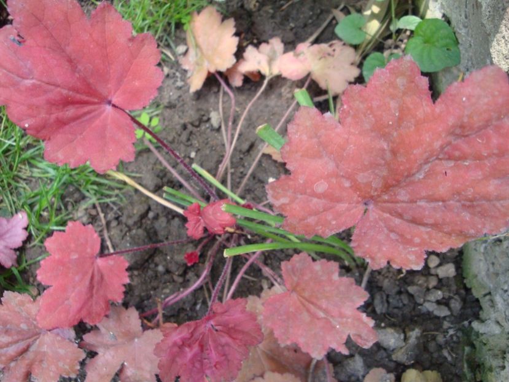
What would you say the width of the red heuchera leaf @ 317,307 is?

About 0.05 meters

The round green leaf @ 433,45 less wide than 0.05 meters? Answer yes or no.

Yes

